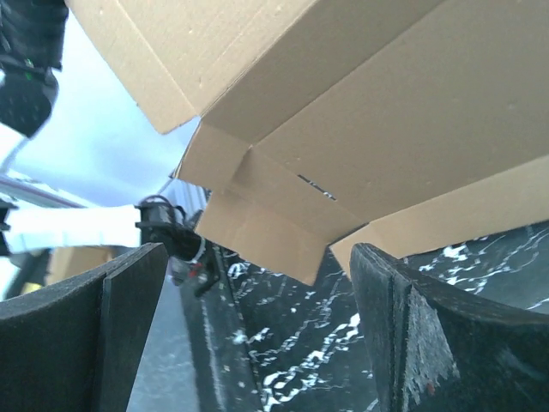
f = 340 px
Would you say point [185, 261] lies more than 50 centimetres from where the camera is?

yes

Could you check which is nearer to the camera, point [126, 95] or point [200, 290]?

point [200, 290]

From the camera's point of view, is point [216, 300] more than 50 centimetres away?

yes

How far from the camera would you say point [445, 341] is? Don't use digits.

seven centimetres

